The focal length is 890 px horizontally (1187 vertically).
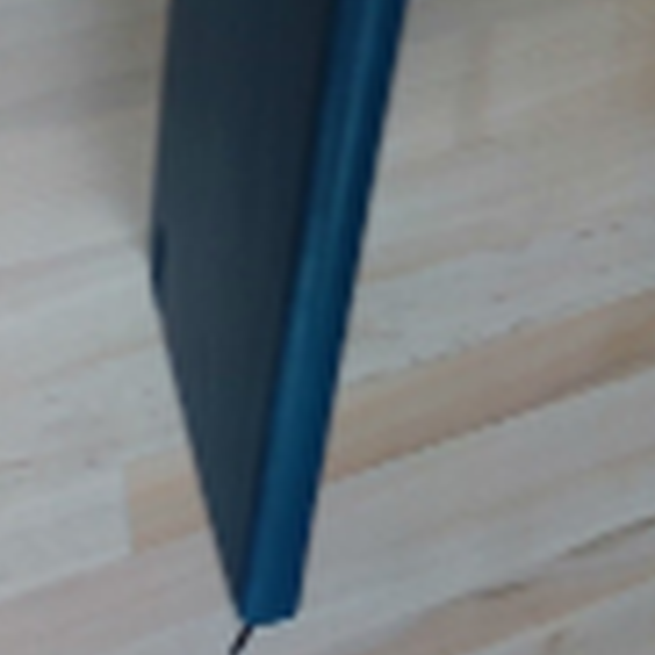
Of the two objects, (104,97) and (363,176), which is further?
(104,97)

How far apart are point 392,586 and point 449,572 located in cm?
3.2

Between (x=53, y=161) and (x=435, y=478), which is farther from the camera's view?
(x=435, y=478)

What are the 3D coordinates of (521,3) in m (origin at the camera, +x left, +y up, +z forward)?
(-0.074, 0.093, 0.351)

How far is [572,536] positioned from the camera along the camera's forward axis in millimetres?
472

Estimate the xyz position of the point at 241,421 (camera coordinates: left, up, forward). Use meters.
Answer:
(0.020, -0.016, 0.203)

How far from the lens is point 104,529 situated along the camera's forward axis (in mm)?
340

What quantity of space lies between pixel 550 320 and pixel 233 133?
0.775 ft

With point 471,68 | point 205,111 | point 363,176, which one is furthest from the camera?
point 471,68

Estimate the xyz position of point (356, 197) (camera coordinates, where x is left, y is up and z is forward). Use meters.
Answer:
(-0.006, 0.019, 0.174)

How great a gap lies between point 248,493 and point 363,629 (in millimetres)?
245

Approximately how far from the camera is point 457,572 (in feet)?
1.45

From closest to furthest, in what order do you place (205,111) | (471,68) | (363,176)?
(363,176), (205,111), (471,68)

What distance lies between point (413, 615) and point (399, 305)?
0.13 metres

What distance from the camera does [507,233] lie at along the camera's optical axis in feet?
1.26

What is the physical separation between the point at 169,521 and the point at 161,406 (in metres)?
0.04

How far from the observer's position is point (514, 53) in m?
0.36

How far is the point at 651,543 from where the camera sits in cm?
50.5

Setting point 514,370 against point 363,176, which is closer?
point 363,176

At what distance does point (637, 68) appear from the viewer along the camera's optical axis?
385 mm

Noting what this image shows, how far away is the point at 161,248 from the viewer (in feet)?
0.94

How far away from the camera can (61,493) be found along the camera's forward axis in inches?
12.87

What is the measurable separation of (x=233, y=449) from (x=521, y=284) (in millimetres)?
224
